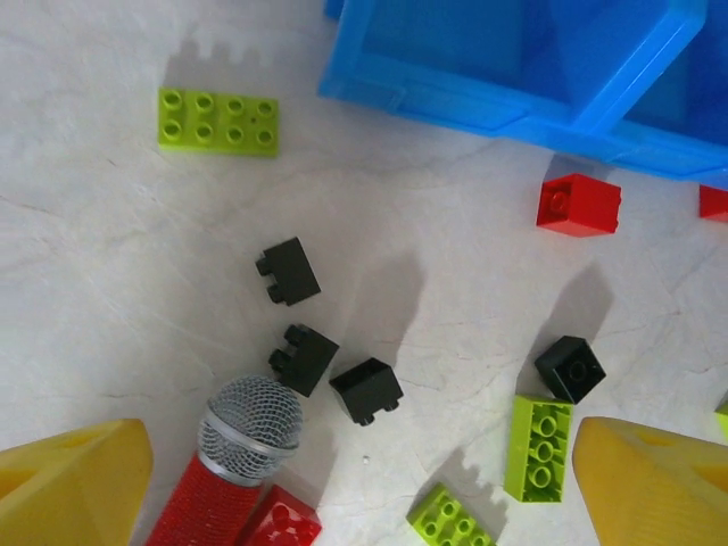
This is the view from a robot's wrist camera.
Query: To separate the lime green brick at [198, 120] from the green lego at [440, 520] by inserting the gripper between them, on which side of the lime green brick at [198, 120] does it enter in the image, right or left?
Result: right
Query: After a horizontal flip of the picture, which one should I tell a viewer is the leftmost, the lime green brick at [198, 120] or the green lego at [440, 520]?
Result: the green lego
